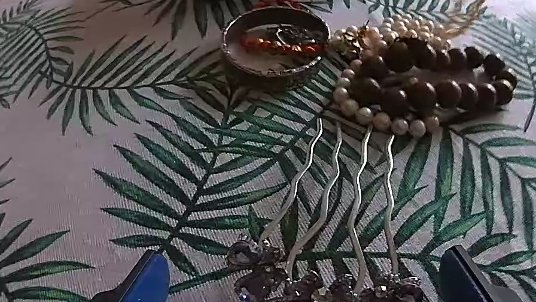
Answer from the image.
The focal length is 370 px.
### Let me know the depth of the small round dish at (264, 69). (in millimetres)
183 mm

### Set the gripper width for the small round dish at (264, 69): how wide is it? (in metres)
0.055 m

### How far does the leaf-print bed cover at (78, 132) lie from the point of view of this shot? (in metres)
0.154 m

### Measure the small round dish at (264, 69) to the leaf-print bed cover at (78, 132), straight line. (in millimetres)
99 mm

